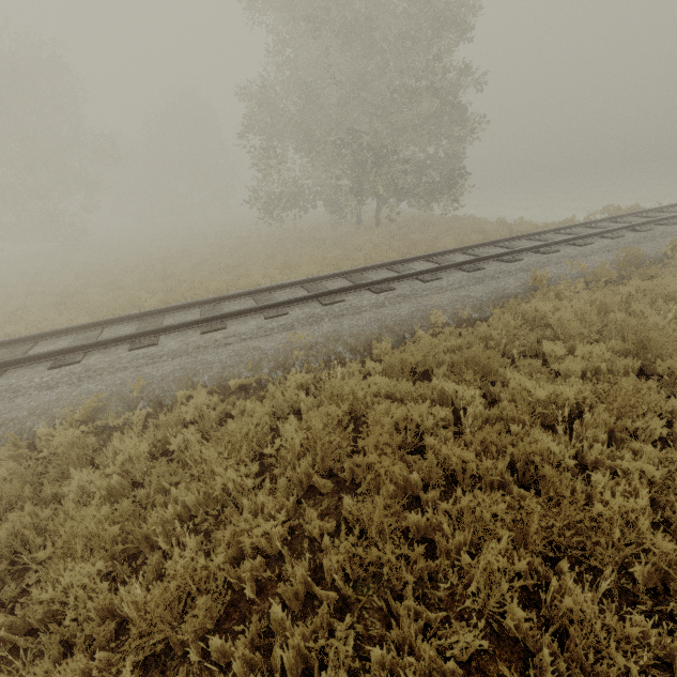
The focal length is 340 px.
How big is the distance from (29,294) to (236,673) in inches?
696

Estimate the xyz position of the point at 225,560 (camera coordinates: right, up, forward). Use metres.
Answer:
(-1.07, -2.10, 3.24)

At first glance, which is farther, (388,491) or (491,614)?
(388,491)

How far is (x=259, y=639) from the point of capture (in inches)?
108

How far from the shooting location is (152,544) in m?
3.60

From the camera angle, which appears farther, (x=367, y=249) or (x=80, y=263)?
(x=80, y=263)

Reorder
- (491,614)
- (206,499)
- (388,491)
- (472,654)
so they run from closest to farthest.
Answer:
(472,654) < (491,614) < (388,491) < (206,499)

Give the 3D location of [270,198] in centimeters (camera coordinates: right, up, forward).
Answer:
(-373, 762, 1858)

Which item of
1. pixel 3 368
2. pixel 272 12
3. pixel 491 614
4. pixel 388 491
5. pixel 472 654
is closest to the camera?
pixel 472 654

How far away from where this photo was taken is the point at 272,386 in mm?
5597

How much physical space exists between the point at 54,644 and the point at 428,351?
18.6ft

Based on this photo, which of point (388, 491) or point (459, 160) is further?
point (459, 160)

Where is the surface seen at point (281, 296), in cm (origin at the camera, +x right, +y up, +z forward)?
(-153, 112, 918)

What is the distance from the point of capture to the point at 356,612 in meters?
2.92

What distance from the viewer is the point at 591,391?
4.77 metres

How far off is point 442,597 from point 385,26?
1859 cm

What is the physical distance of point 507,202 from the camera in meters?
32.2

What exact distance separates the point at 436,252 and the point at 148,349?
8645 millimetres

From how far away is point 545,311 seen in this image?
6966 millimetres

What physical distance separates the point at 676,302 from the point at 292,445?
869cm
